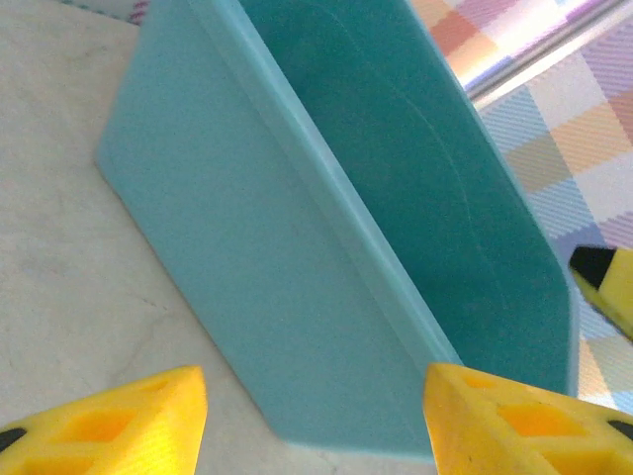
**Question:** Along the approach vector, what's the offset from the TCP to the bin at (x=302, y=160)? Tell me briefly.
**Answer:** To be level with the bin at (x=302, y=160), the gripper must still advance 78 mm.

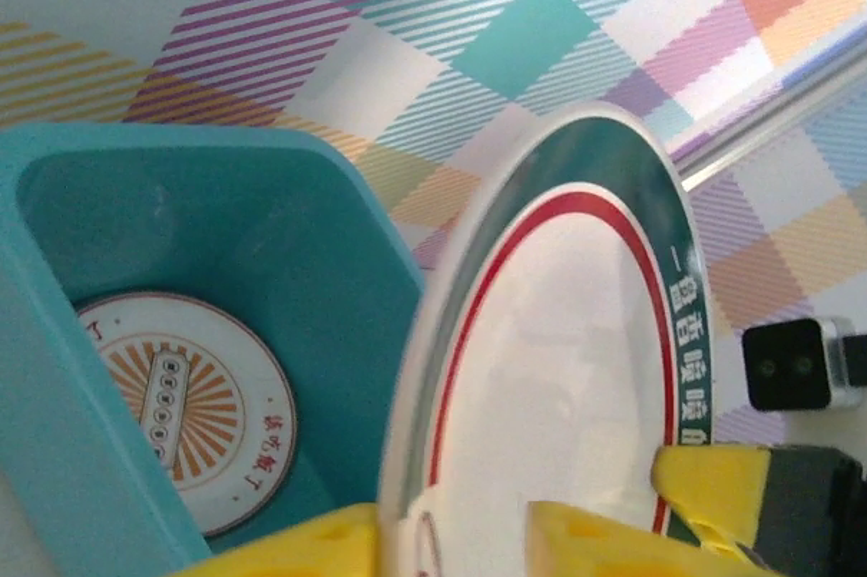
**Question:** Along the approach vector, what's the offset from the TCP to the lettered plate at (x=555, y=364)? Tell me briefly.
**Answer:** To be level with the lettered plate at (x=555, y=364), the gripper must still advance 68 mm.

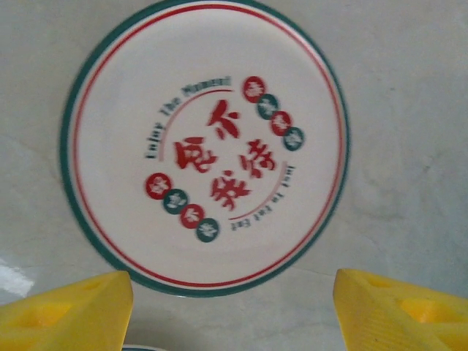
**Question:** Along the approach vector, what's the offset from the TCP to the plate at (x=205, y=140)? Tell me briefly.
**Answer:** To be level with the plate at (x=205, y=140), the gripper must still advance 108 mm.

